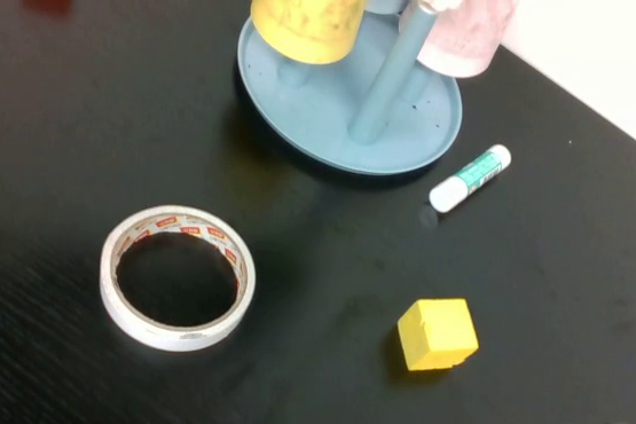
After a 180-degree roll of the camera about its lens axis, is the tape roll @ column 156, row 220 pictured to the right or left of the yellow block @ column 436, row 329? Right
Which way should the gripper drift, right or left, to bump into the tape roll? Left
Would it be a mistake to say the tape roll is smaller than the yellow block @ column 436, row 329? Yes
